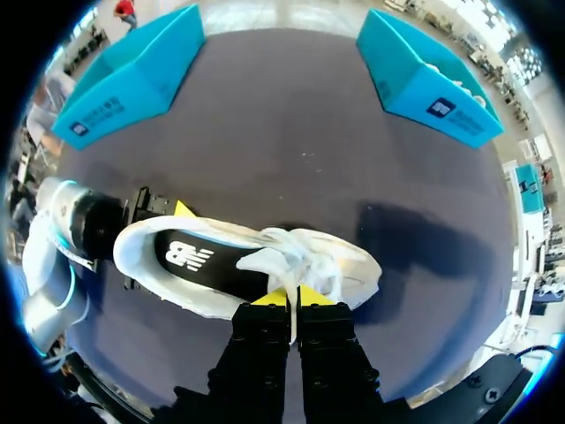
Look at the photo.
Measured from the camera, the surface at column 209, row 121 is 25.0 centimetres away.
The surface at column 158, row 221 lies at roughly 14.2 centimetres from the camera.
The distance between the camera and the surface at column 391, row 204 comes out to 26.0 centimetres.
The camera is separated from the surface at column 387, row 93 by 26.2 centimetres.
In camera coordinates, the surface at column 208, row 111 has a depth of 25.2 centimetres.
The distance between the camera and the surface at column 337, row 321 comes out to 7.6 centimetres.
Measured from the camera, the surface at column 199, row 248 is 18.3 centimetres away.
